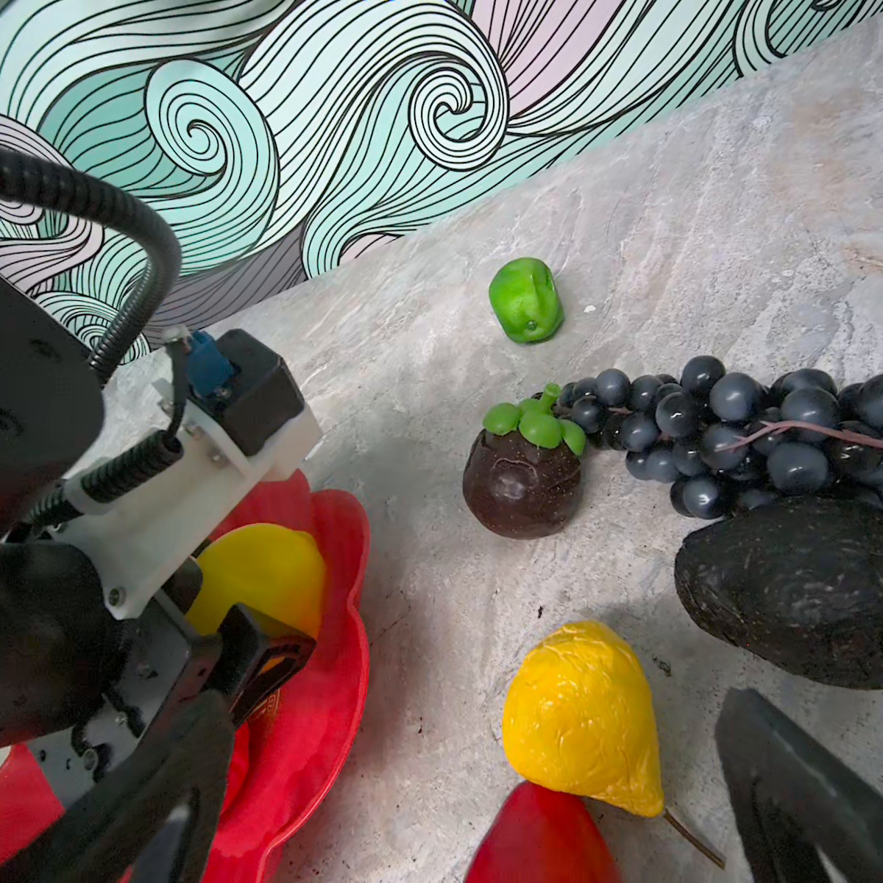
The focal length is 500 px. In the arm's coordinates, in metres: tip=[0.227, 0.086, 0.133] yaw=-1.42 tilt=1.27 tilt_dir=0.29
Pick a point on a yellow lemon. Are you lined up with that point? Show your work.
Yellow lemon: at (577, 719)
Going straight down, the gripper lands at: (615, 826)
Error right in the picture ≈ 0.003 m
Error up in the picture ≈ 0.021 m
Picture right, in the arm's axes = (cos(yaw), sin(yaw)) = (cos(-1.42), sin(-1.42)) = (0.150, -0.989)
Picture up, in the arm's axes = (-sin(yaw), cos(yaw)) = (0.989, 0.150)
Move = error right * picture right + error up * picture up = 0.003 * (0.150, -0.989) + 0.021 * (0.989, 0.150) = (0.021, 0.000) m
Goal = tip + move = (0.227, 0.086) + (0.021, 0.000) = (0.248, 0.086) m
Length of the move = sqrt(0.021^2 + 0.000^2) = 0.021 m
Lined up (within 0.02 m)? 0.021 >= 0.02, so no
